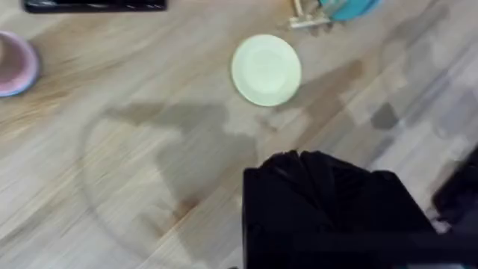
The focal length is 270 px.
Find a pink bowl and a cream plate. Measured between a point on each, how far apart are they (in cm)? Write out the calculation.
Pink bowl: pixel (15, 63), depth ≈ 33.7 cm
Cream plate: pixel (267, 69), depth ≈ 43.6 cm
Offset across the image ≈ 32.4 cm
Depth offset = 43.6 - 33.7 = 9.9 cm
Distance = √(offset across the image² + depth offset²) = √(32.4² + 9.9²) = 33.9 cm
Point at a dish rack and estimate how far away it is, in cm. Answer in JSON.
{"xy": [308, 20], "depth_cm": 44.3}
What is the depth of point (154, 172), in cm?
39.3
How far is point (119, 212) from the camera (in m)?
0.380
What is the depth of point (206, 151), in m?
0.411
